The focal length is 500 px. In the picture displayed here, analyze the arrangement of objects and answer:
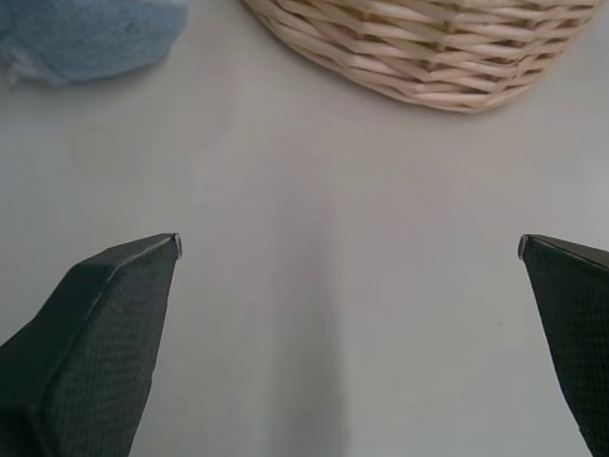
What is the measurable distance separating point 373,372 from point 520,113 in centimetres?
15.2

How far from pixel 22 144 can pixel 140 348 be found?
0.376 ft

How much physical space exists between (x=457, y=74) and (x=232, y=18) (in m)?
0.104

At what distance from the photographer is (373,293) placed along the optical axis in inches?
6.88

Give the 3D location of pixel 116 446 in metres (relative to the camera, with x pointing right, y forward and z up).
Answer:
(-0.027, 0.073, -0.031)

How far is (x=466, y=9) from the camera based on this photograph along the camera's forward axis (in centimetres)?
18.6

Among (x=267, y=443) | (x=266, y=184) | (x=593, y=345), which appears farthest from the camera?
(x=266, y=184)

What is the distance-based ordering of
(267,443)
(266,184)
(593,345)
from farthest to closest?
(266,184)
(267,443)
(593,345)

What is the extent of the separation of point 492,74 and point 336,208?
99mm

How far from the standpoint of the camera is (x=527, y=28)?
199 millimetres

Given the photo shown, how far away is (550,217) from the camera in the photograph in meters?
0.208

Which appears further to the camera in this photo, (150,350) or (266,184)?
(266,184)

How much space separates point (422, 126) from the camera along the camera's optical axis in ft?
0.704

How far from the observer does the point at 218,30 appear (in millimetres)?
214

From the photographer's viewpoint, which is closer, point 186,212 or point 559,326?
point 559,326

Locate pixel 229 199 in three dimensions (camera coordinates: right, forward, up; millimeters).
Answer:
(-26, 179, 11)

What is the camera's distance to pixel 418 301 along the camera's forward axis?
177mm

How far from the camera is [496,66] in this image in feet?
0.701

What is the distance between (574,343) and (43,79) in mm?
182

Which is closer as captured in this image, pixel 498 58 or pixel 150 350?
pixel 150 350

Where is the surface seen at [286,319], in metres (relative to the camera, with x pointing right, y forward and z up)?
(-0.006, 0.162, -0.029)

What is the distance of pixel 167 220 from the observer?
0.168 metres

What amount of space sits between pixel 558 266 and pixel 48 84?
6.83 inches
